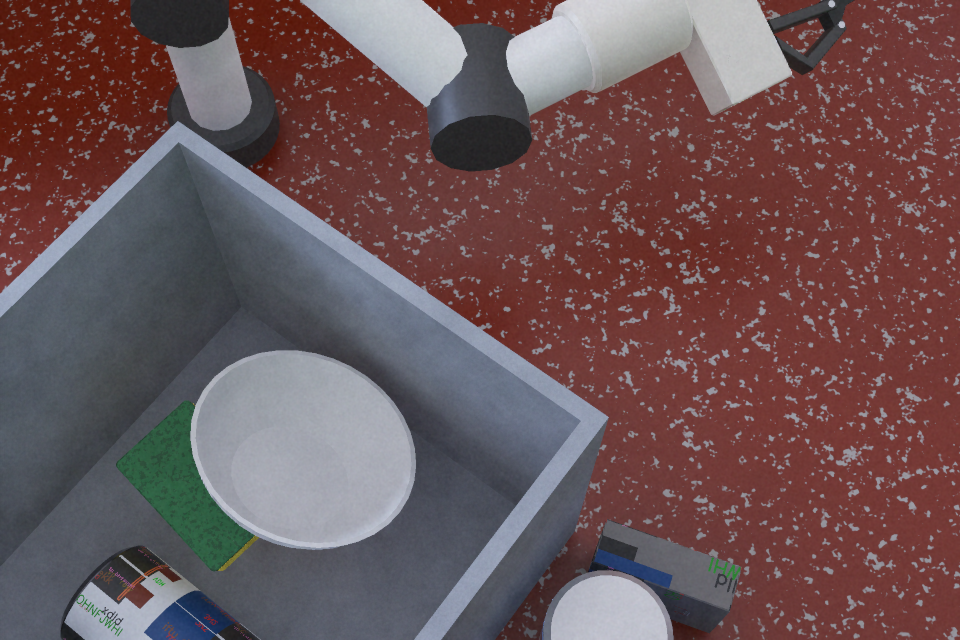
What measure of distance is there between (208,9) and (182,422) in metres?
0.263

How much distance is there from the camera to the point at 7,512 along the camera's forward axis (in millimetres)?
783

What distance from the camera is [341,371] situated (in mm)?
770

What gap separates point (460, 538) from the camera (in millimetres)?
829

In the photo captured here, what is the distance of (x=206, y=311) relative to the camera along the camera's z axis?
856 mm

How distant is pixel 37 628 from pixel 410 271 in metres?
0.353

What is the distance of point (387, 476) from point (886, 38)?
0.570 meters

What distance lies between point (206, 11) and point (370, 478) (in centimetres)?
31.5

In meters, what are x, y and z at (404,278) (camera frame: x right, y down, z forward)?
(-0.041, -0.022, 0.668)

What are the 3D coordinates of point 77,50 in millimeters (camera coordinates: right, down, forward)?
(-325, -218, 998)

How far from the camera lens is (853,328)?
90.1 centimetres

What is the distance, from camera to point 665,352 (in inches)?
35.08

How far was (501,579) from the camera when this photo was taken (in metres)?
0.649

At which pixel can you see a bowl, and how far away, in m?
[302, 449], 0.767 m

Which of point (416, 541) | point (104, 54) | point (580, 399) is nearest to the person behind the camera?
point (580, 399)

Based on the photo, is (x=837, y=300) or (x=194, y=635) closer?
(x=194, y=635)

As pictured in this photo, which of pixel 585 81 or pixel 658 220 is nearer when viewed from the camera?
pixel 585 81

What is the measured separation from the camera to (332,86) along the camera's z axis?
0.986m
